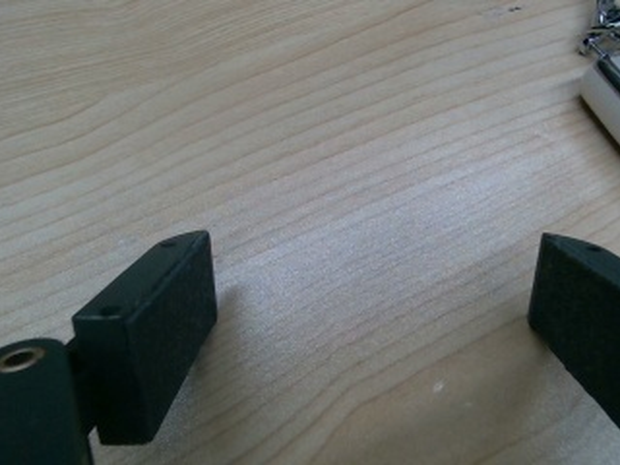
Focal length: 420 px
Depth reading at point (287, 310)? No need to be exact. 4 in
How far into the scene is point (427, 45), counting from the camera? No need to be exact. 6 in
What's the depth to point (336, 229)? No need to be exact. 5 in
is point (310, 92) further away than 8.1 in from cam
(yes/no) no
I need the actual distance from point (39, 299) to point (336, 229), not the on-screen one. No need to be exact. 3 in
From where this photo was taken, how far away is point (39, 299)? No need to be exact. 4 in
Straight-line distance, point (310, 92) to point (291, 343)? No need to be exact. 3 in
